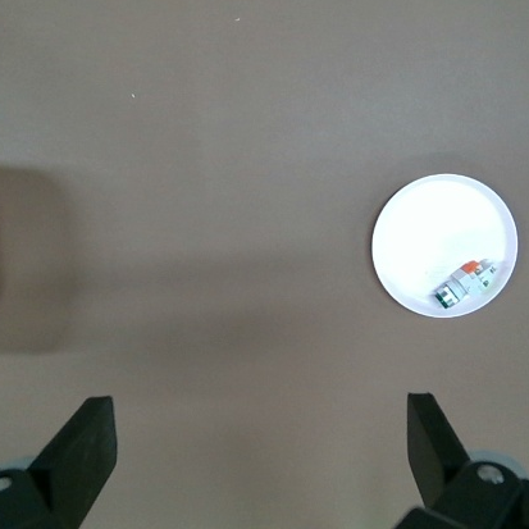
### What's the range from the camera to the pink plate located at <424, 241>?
64.1 centimeters

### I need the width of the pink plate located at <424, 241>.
18.7 centimeters

